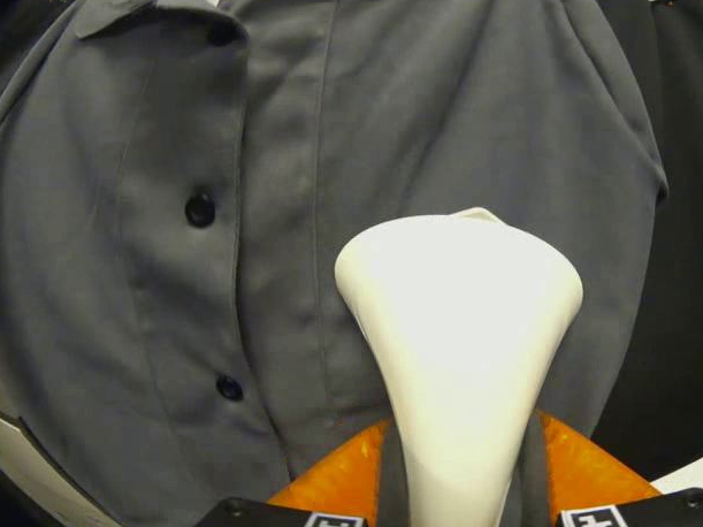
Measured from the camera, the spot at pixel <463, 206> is 0.16 metres away.
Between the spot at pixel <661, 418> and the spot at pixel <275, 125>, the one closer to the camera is the spot at pixel <275, 125>.
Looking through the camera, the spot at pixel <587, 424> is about 0.16 metres away.
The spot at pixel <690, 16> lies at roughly 0.56 metres from the camera.
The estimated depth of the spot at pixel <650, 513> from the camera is 0.05 metres.
